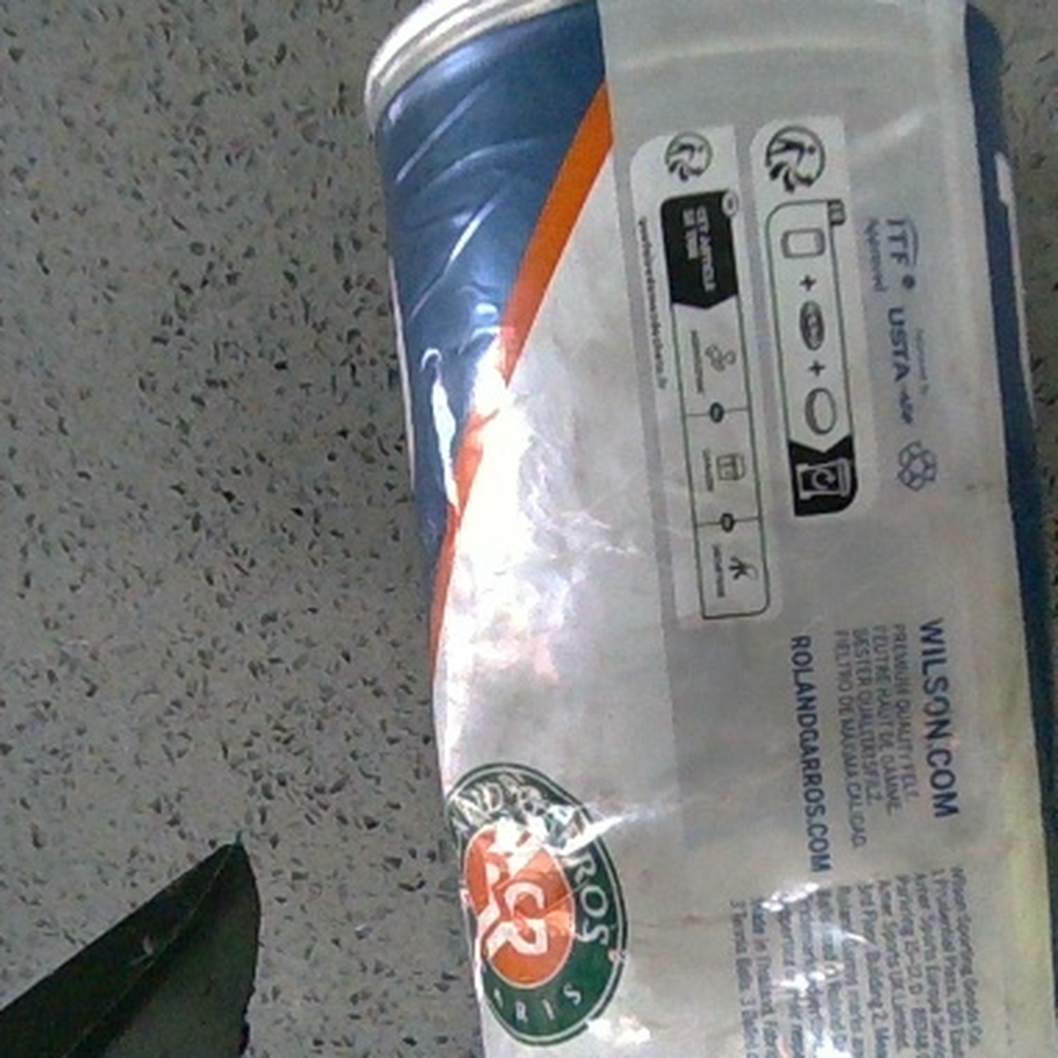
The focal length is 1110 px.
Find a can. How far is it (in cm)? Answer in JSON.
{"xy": [701, 195], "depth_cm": 9.8}
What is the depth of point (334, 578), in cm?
18.7
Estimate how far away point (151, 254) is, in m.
0.188
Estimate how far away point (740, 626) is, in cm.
10.2
